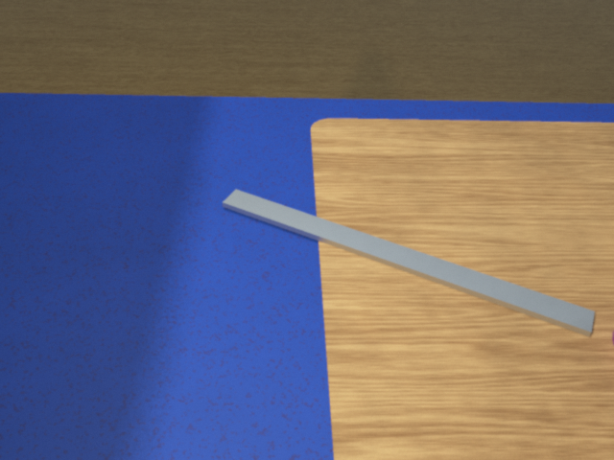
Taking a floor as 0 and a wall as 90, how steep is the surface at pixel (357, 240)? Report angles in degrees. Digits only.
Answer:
0
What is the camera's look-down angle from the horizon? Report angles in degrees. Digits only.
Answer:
40
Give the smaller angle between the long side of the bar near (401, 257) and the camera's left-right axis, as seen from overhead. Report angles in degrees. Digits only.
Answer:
27
